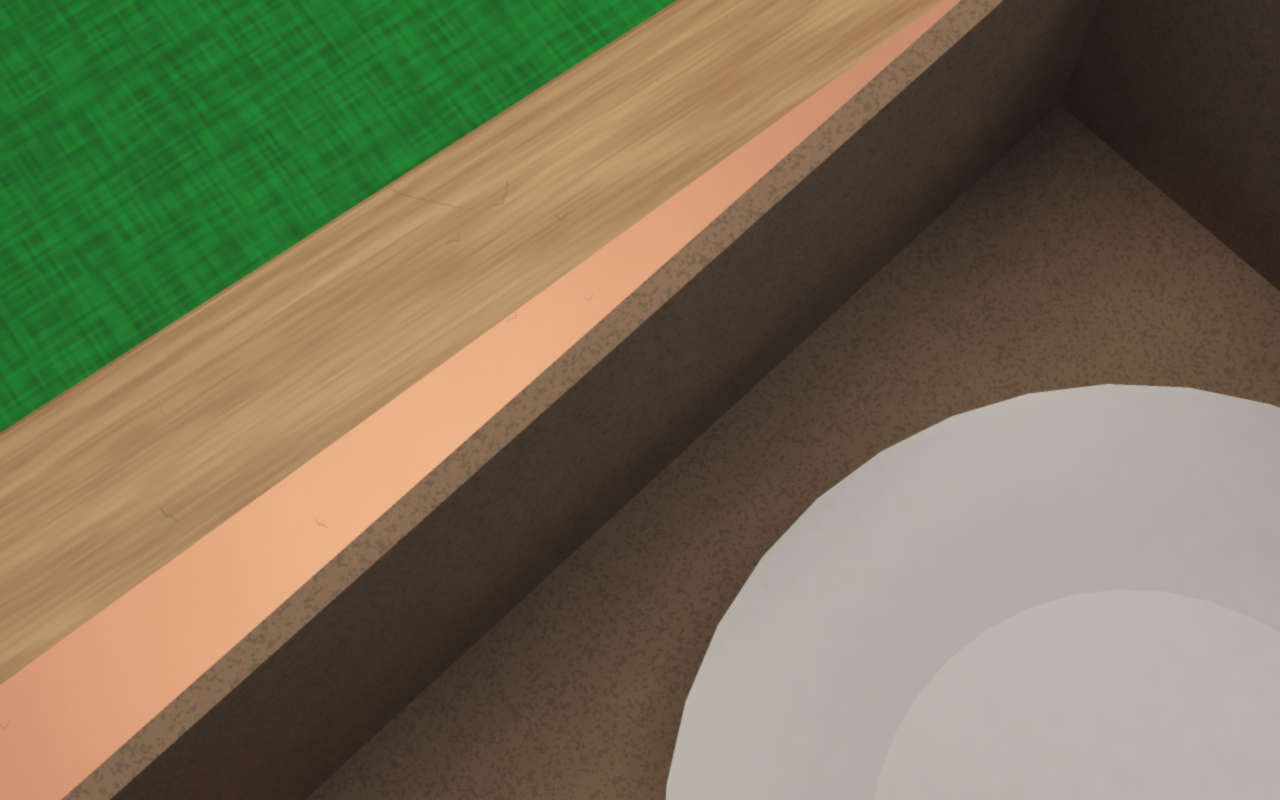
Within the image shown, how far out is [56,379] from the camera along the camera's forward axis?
125.4 cm

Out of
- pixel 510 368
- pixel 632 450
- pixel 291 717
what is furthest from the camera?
pixel 510 368

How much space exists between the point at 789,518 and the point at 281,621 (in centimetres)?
17.3

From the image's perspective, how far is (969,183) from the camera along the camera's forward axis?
1.834 feet

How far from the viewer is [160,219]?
50.84 inches

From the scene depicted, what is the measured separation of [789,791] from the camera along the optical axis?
494mm

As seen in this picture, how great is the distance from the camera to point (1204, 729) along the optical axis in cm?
50.4

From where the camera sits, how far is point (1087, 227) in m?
0.558

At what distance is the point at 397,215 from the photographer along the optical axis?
57.0 cm

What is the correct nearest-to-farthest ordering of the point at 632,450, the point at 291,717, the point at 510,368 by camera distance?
the point at 291,717 < the point at 632,450 < the point at 510,368

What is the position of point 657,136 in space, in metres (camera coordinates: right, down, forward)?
(0.005, -0.080, 0.576)

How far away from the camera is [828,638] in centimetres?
50.6

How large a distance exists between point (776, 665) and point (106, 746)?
0.598ft

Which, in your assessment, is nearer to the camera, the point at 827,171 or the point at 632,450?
the point at 827,171

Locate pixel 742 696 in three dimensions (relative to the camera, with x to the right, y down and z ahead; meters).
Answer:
(0.027, 0.077, 0.497)

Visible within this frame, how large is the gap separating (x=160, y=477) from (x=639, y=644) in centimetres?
14.5

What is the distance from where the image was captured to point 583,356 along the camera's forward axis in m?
0.423

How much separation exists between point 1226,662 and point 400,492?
23.0 cm

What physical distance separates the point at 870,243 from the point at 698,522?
9.0cm

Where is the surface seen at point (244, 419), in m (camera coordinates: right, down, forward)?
(-0.114, 0.006, 0.549)

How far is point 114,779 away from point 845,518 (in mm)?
206

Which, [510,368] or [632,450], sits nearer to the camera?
[632,450]

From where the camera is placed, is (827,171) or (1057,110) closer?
(827,171)
